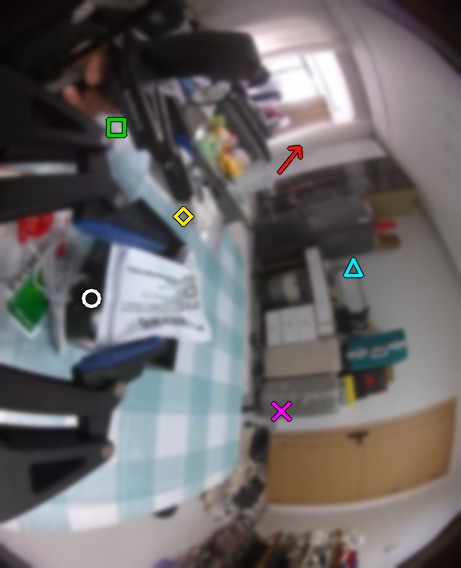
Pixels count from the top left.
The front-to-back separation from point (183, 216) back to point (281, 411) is 135 centimeters.
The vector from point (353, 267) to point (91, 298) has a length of 263 centimeters.
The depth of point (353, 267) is 215 centimeters.
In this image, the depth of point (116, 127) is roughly 29 centimeters.
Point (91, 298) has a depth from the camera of 17 centimeters.
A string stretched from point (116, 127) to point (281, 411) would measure 193 centimeters.
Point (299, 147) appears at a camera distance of 277 centimeters.
